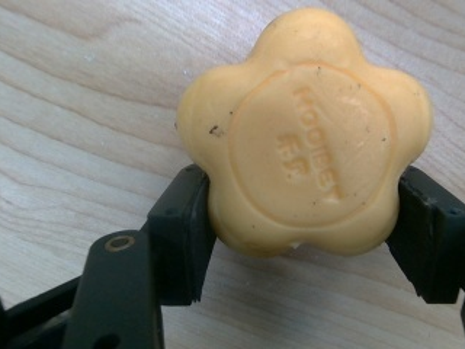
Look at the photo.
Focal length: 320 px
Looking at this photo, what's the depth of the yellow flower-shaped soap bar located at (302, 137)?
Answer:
Roughly 6.5 cm
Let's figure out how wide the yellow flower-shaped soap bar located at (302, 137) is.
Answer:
Roughly 5.5 cm
